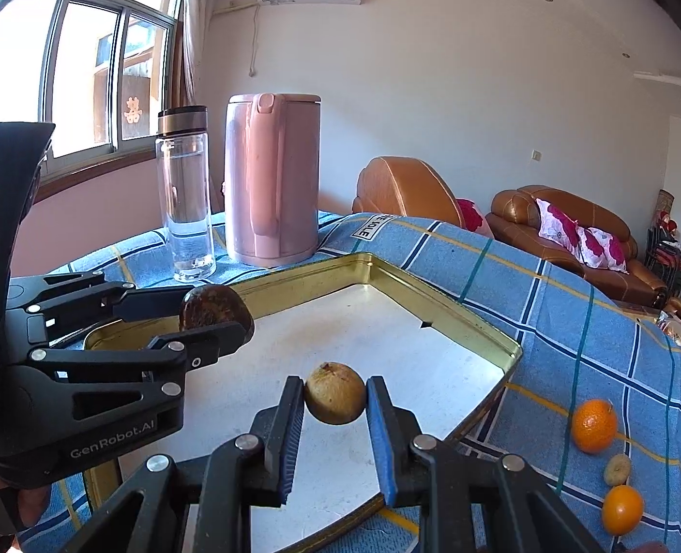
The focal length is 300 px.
the spot at (329, 117) distance to camera	212.8 cm
the spot at (84, 374) distance to camera	7.3 cm
the spot at (393, 304) distance to camera	29.9 cm
the spot at (486, 156) distance to camera	221.3 cm
the spot at (276, 243) distance to camera	37.3 cm
the spot at (458, 279) distance to camera	33.1 cm
